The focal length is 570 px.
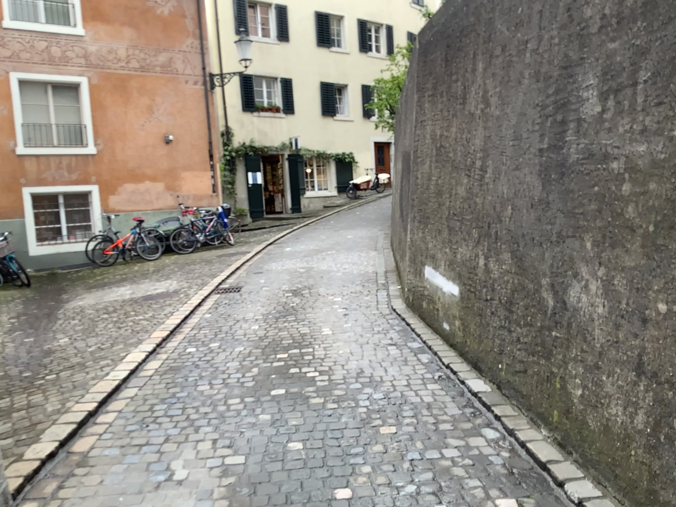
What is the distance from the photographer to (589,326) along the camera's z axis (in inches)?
104

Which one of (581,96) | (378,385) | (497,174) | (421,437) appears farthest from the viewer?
(378,385)

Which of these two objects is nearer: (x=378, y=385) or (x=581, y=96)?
(x=581, y=96)

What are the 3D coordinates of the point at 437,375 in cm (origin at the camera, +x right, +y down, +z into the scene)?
(71, 86, 406)

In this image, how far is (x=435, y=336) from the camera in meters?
4.84

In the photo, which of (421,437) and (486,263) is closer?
(421,437)

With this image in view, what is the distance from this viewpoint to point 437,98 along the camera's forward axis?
16.3ft

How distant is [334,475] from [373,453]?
0.29 meters

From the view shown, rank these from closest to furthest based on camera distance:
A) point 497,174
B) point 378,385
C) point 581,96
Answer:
point 581,96 → point 497,174 → point 378,385

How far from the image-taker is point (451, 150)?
14.9 ft

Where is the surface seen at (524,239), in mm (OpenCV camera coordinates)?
(1062, -79, 3270)

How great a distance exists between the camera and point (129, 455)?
9.94 ft

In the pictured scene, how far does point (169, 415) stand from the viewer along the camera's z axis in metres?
3.55

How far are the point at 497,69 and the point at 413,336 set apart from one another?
2.31 meters

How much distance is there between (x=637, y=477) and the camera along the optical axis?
89.9 inches

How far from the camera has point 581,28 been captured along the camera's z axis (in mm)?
2769

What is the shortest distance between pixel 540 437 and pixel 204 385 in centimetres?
227

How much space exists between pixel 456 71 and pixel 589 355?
2.66m

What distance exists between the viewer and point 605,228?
2531mm

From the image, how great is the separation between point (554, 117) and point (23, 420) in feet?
11.7

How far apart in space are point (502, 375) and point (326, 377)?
1245 millimetres

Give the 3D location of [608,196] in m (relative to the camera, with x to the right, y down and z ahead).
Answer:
(1.19, -0.25, 2.52)

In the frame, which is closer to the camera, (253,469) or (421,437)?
(253,469)
